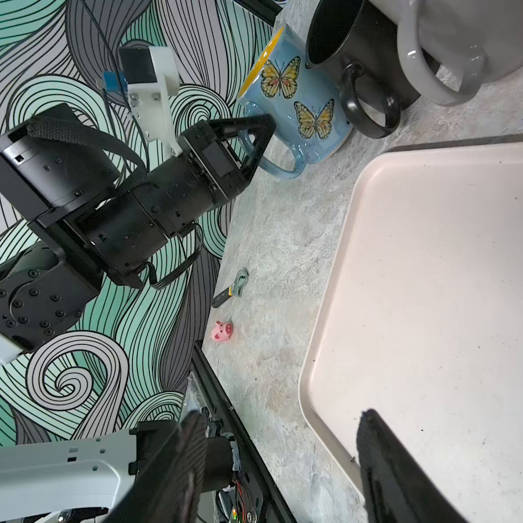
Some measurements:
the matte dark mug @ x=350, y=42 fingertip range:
0.259 m.
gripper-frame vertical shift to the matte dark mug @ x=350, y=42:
0.127 m up.
